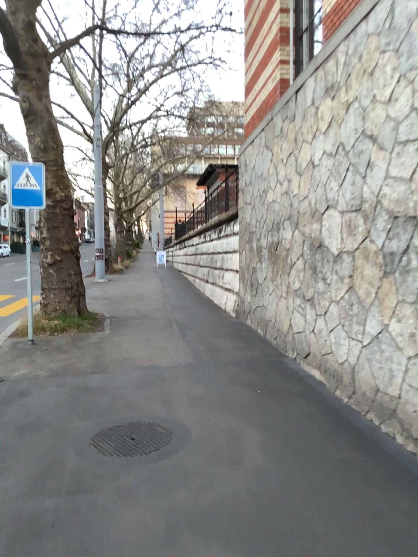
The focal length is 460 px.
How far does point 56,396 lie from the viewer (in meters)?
4.78

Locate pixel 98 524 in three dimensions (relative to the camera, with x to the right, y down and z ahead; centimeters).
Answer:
(-63, 144, 262)

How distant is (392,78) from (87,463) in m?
3.74

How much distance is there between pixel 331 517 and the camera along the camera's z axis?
2.62 m

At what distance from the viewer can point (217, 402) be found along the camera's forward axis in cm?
453

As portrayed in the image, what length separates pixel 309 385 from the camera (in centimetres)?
498

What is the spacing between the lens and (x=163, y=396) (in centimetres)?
477

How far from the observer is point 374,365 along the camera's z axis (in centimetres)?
400

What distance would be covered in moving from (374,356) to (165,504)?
7.21 ft

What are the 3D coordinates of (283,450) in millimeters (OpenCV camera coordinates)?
(566, 1345, 3473)

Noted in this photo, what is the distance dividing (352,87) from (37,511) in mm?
4300

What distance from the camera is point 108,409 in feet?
14.5

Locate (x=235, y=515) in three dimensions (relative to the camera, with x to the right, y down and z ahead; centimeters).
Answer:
(16, 141, 267)

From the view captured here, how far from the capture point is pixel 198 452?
3.48m

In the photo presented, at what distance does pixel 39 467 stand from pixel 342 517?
2094 mm

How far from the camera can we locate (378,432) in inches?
145
